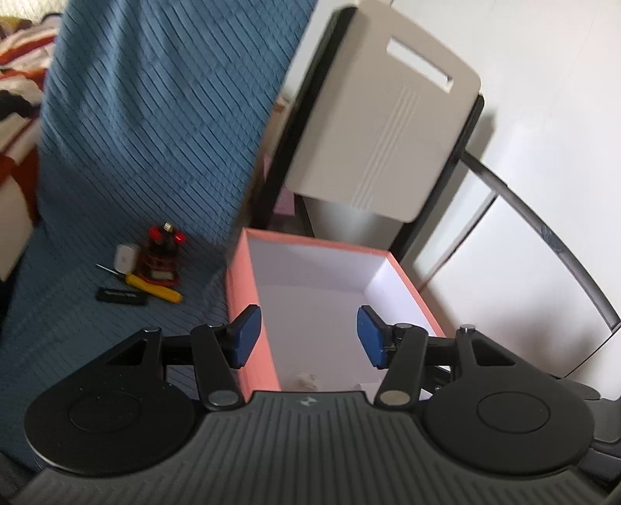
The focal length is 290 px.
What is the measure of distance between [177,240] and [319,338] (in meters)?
0.28

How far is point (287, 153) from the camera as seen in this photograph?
42.7 cm

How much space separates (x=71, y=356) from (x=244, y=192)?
1.136ft

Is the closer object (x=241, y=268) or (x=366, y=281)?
(x=241, y=268)

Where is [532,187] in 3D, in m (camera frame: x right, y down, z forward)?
(0.411, -0.107, 0.417)

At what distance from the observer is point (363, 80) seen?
1.267 feet

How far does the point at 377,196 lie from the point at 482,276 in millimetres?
257

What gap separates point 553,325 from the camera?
0.34 meters

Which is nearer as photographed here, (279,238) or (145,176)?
(145,176)

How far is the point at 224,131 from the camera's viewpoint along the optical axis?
0.36 m

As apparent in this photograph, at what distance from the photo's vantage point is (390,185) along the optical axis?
0.51 meters

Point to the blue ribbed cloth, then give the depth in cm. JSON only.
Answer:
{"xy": [147, 117], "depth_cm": 31.6}

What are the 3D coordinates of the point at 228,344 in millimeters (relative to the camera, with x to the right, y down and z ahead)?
(-29, 35, 95)

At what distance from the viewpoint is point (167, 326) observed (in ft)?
1.21

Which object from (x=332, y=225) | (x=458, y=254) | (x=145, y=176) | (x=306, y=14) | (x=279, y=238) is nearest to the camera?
(x=306, y=14)

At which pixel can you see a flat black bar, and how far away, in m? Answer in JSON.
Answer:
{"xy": [122, 296], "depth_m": 0.359}

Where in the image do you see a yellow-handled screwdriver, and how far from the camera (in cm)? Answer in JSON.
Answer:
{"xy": [152, 288], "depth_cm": 39.0}

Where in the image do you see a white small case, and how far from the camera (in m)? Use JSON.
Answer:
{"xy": [125, 259], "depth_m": 0.375}

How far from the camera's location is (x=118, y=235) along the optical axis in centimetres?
39.7

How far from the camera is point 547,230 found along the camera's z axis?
1.223 ft

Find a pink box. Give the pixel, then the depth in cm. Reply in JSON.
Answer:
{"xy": [248, 279], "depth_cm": 36.9}

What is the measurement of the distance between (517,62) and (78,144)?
84.5cm
